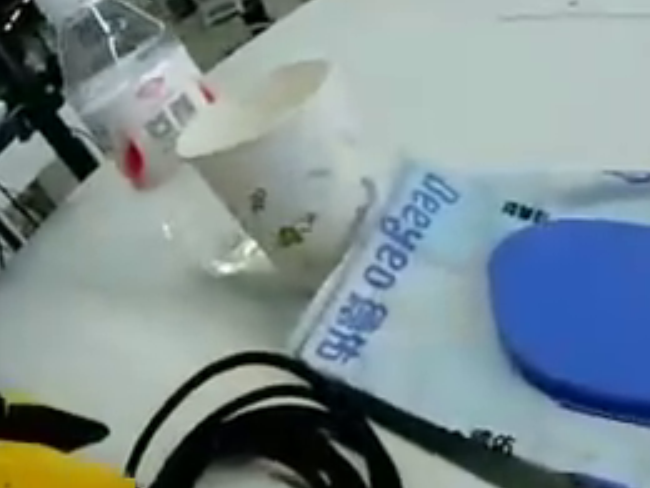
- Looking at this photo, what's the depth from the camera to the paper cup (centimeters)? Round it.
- It's roughly 17 centimeters from the lens.
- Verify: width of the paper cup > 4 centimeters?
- yep
